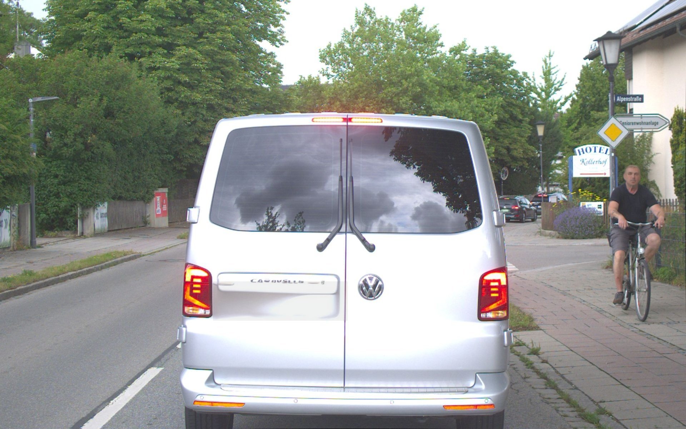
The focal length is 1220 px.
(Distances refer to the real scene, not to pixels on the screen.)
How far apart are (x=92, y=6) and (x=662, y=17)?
77.0 ft

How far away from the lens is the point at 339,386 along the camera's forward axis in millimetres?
6352

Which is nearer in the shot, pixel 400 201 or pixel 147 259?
pixel 400 201

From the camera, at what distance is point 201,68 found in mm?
50059

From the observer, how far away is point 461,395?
251 inches

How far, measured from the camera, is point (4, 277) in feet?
66.7

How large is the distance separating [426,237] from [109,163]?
32992mm

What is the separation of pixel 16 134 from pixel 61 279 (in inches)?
278

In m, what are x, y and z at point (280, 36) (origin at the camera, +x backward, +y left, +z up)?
(-55.68, 2.76, 7.84)

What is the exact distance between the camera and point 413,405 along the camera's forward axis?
20.5ft

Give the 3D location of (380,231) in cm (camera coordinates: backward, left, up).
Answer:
(-638, -21, -11)

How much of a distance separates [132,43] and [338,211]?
1768 inches

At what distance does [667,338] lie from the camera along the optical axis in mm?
12516

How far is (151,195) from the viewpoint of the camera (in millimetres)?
46125

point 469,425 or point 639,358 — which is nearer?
point 469,425

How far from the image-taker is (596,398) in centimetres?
929

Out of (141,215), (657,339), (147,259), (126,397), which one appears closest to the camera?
(126,397)

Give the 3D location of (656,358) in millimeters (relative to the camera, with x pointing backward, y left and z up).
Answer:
(-11101, -2863, -1334)

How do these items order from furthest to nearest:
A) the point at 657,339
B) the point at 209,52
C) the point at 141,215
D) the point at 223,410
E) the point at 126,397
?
the point at 209,52 > the point at 141,215 > the point at 657,339 > the point at 126,397 > the point at 223,410

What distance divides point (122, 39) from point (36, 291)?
32.5m

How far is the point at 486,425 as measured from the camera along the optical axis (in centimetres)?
632

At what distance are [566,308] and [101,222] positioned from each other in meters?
25.4

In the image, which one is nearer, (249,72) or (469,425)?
(469,425)
